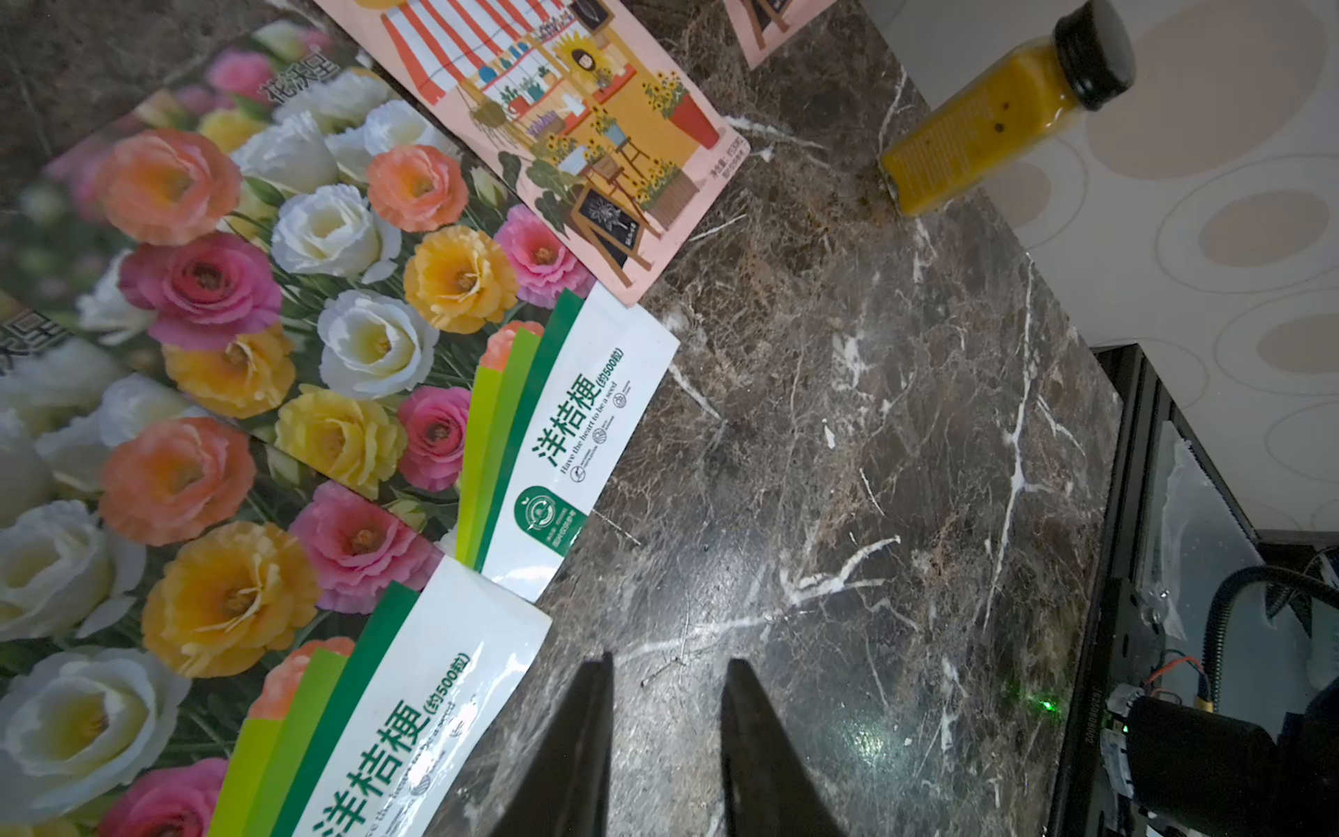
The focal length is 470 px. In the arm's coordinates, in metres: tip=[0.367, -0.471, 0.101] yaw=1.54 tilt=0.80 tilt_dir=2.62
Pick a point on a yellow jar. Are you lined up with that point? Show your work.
Yellow jar: pixel (978, 126)
Spot straight below the gripper: (560, 615)
Gap right in the image: about 0.193 m
Gap up in the image: about 0.219 m
Image right, in the arm's axes = (cos(yaw), sin(yaw)) = (cos(1.54), sin(1.54)) = (0.031, 1.000)
Image up, in the arm's axes = (-sin(yaw), cos(yaw)) = (-1.000, 0.031)
Move = gap right * image right + gap up * image up = 0.193 * (0.031, 1.000) + 0.219 * (-1.000, 0.031) = (-0.213, 0.200) m
Goal = tip + move = (0.367, -0.471) + (-0.213, 0.200) = (0.154, -0.271) m
Length of the move = sqrt((-0.213)^2 + 0.200^2) = 0.292 m
Lined up (within 0.02 m)? 0.292 >= 0.02, so no
